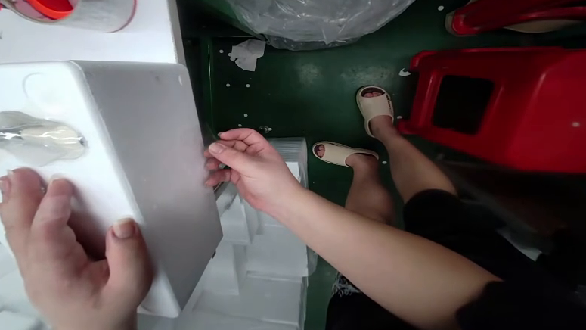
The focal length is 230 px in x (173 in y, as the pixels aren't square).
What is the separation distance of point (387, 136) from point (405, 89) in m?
0.274

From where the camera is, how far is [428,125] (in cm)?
78.7

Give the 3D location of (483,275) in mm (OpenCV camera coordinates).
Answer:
(182, 137, 274)

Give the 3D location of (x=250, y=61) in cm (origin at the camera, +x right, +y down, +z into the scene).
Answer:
(-17.0, -55.3, 85.0)

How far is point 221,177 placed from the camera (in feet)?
0.999

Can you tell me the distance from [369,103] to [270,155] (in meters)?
0.722

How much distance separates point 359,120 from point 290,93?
12.81 inches

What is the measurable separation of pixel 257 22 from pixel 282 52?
0.411 m

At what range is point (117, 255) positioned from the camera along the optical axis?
175 millimetres

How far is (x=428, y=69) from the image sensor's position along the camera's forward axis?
2.421ft

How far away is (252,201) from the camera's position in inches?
11.74

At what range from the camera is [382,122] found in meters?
0.859

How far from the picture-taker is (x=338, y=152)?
3.337 feet

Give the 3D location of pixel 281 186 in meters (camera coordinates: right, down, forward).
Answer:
(-0.014, 0.030, 0.268)

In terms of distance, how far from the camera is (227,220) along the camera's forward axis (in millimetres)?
877

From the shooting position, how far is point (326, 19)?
479 millimetres

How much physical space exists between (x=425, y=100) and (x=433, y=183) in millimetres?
365

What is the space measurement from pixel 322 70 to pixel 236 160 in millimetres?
805
